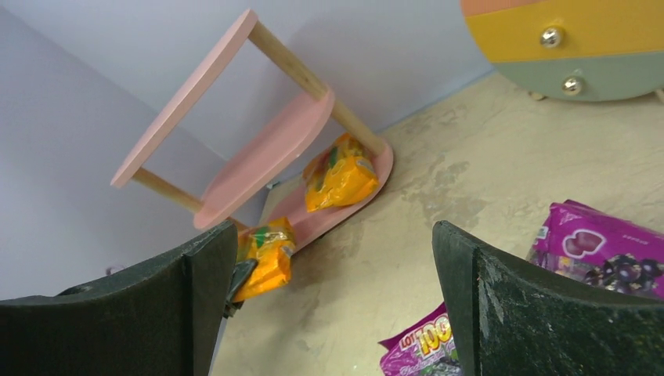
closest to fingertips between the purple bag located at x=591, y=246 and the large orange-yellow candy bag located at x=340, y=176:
purple bag
